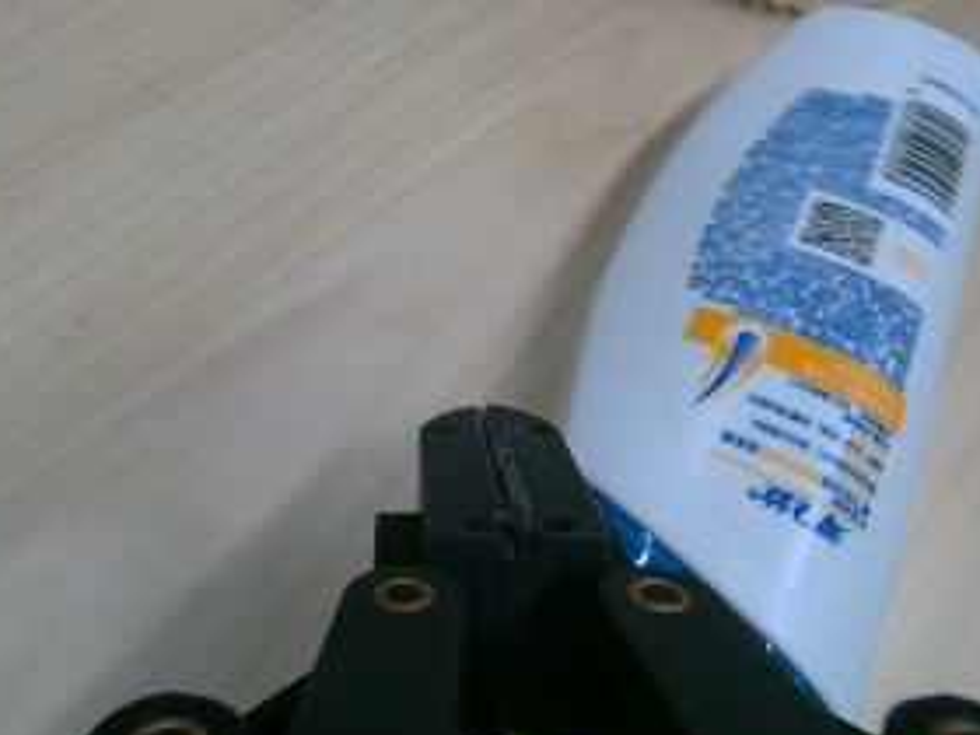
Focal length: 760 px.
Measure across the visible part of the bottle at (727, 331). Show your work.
Actual size ≈ 5.8 cm
Endpoints: (597, 300), (934, 380)
Size in the image = √((934 - 597)² + (380 - 300)²) = 346 px
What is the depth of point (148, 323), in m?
0.146
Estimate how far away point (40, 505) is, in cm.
12.9
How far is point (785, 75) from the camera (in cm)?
15.4
